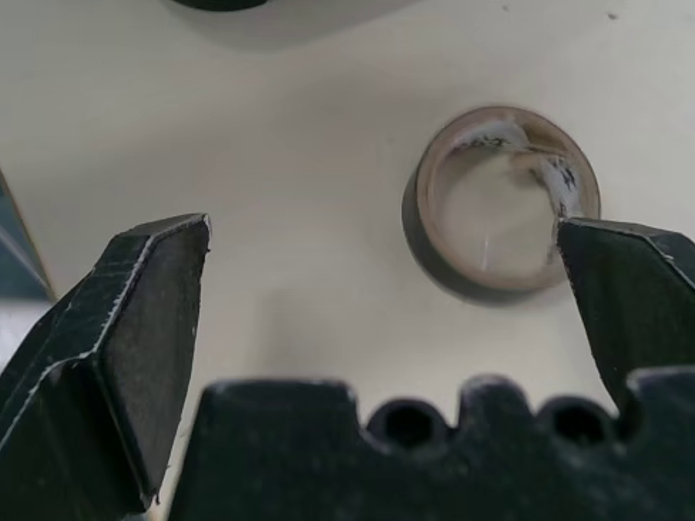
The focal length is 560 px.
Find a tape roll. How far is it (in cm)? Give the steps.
Pixel: (539, 148)
Edge pixels: (450, 289), (548, 121)
Span in the image = sqrt((548 - 450)^2 + (289 - 121)^2) = 194 px
Real span ≈ 5.5 cm
Distance from the camera = focal length * real span / span in the image = 560 * 5.5 / 194 = 15.9 cm
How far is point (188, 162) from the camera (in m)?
0.15
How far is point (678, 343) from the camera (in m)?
0.07
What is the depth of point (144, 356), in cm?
6.9
